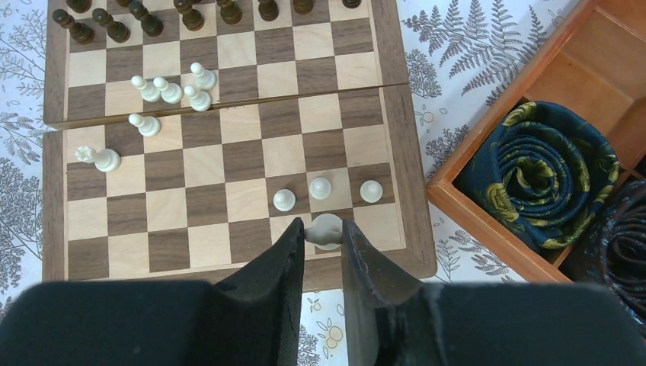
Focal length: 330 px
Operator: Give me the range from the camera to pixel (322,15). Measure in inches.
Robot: Roughly 10.3 inches from the viewpoint.
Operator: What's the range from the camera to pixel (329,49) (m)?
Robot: Pixel (329,49) sits about 0.257 meters away.
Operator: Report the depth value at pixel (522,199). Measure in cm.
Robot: Around 22.6 centimeters.
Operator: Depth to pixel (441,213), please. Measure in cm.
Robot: Roughly 26.1 centimeters from the viewpoint.
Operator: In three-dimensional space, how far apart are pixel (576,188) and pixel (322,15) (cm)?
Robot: Somewhere around 22.3 centimeters.
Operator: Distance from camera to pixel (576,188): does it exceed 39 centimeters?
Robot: No.
